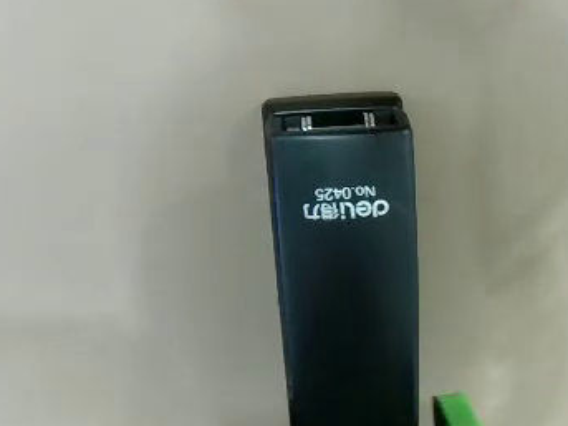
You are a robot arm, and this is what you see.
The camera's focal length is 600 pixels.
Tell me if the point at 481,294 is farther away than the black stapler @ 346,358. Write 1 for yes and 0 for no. 1
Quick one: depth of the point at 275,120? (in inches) About 4.7 in.
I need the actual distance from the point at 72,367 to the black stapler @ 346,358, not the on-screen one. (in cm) About 9.5 cm.
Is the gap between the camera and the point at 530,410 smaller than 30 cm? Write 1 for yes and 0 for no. 1
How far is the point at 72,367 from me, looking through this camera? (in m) About 0.171 m.
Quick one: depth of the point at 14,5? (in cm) About 13.3 cm.
